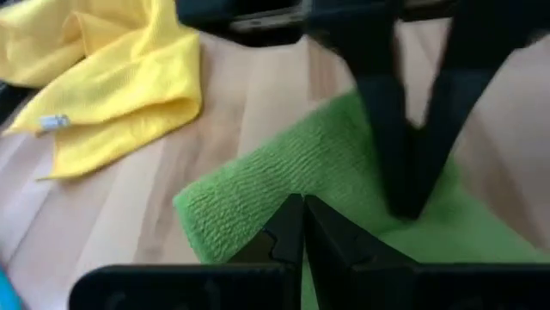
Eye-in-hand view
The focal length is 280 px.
Check: the surface at x=46, y=243 nearer than 10 in to camera?

Yep

How far off is the surface at x=39, y=166 from whoever took this picture in inches? No need to be exact. Just the number.

9

what is distance of the surface at x=211, y=150 to the camera
(in inches) No need to be exact. Just the number.

7

Is the surface at x=325, y=241 further away from the camera than the surface at x=412, y=278?

Yep

Straight-line distance, the surface at x=211, y=150 to the surface at x=39, y=166 in inches? No need to be exact. Just the number.

6

Camera distance of the surface at x=126, y=213 in inches? No need to be exact. Just the number.

6

Tell me if the surface at x=320, y=115 is beyond 8 in from the camera.

Nope

I'm wondering how far the surface at x=126, y=213 is from the surface at x=412, y=278. (in inches) No need to be exact. Just the number.

7

